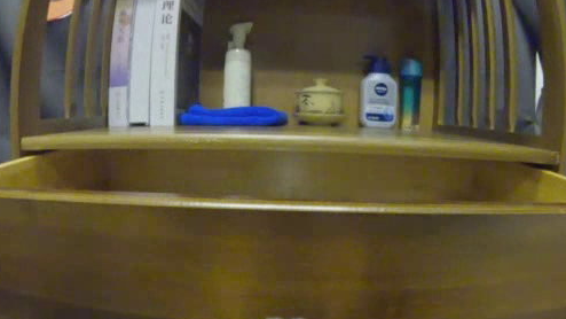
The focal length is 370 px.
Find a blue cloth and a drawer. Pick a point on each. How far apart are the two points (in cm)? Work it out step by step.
Blue cloth: pixel (248, 116), depth: about 48.5 cm
Drawer: pixel (95, 259), depth: about 13.9 cm
Difference across the image: about 15.7 cm
Depth difference = 48.5 - 13.9 = 34.6 cm
Straight-line distance = sqrt(difference across the image^2 + depth difference^2) = sqrt(15.7^2 + 34.6^2) = 38.0 cm
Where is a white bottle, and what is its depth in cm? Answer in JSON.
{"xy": [237, 55], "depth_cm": 55.2}
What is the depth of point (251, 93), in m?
0.615
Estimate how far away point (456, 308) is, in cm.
15.1
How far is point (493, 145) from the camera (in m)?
0.327
